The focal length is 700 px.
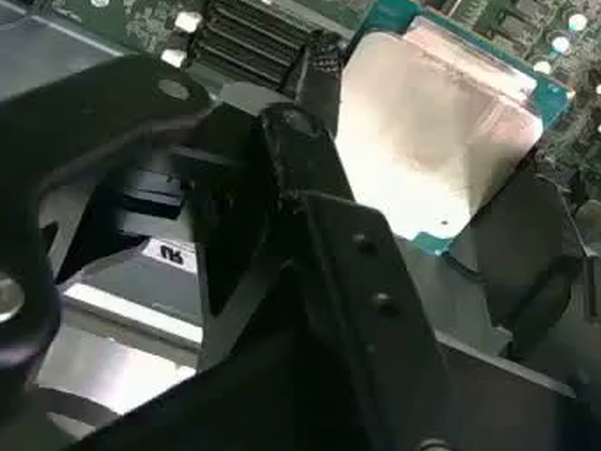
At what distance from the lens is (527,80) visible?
0.440ft

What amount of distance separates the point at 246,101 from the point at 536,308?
0.062 m

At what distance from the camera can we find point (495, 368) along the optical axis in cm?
8.8

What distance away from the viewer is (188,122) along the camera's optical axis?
0.101 metres

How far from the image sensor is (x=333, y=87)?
129mm

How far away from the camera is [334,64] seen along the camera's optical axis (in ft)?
0.441

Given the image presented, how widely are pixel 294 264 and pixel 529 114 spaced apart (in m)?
0.072

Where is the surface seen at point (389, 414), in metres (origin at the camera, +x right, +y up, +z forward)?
(0.008, -0.017, 0.065)

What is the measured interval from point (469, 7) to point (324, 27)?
0.066 m

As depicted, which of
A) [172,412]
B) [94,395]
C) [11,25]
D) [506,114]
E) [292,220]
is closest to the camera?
[172,412]

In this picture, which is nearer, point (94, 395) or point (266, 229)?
point (266, 229)

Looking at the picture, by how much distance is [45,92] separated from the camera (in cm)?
9.0

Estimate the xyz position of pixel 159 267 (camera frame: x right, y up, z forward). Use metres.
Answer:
(-0.048, -0.014, 0.253)

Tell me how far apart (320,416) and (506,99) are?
85 mm

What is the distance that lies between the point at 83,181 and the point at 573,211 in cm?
30.0

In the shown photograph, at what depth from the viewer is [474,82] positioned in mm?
133

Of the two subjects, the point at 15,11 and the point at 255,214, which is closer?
the point at 255,214

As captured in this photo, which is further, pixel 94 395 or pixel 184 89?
pixel 94 395

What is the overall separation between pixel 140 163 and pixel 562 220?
0.250 feet

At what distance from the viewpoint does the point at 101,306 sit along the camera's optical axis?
0.227 meters

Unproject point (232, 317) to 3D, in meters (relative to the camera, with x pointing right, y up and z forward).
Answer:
(-0.009, -0.013, 0.102)

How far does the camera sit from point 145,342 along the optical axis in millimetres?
234

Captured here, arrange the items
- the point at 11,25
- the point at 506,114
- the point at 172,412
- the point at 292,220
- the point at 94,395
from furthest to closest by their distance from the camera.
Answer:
the point at 94,395 > the point at 11,25 > the point at 506,114 > the point at 292,220 > the point at 172,412
